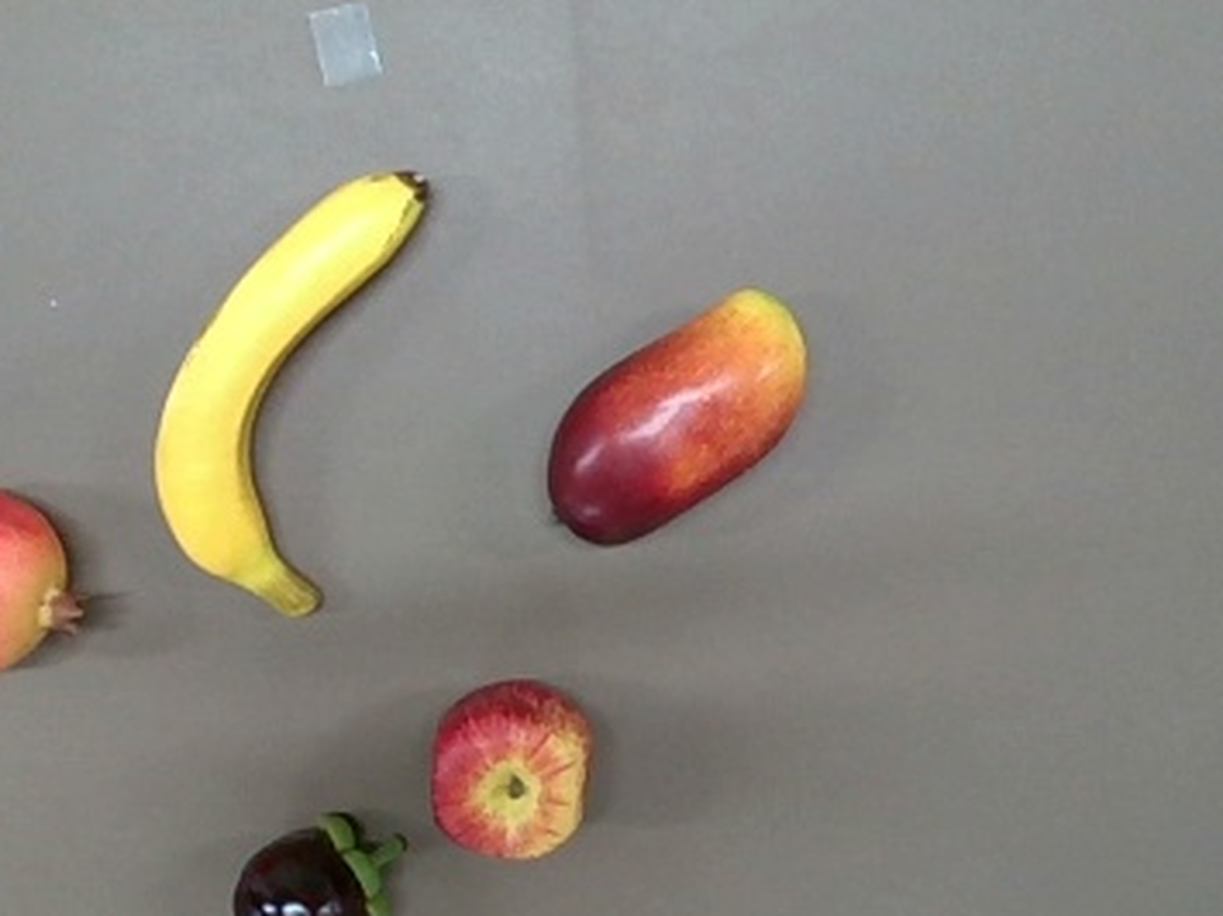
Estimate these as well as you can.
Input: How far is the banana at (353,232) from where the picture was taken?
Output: It's 52.1 cm away.
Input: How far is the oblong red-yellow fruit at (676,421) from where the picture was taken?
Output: It's 51.0 cm away.
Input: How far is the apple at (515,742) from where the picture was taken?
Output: It's 52.9 cm away.
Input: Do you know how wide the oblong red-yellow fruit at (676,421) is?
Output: Close to 6.0 cm.
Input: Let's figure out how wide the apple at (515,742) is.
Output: Best guess: 6.2 cm.
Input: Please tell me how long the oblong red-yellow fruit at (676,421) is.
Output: I make the oblong red-yellow fruit at (676,421) about 11.4 cm.
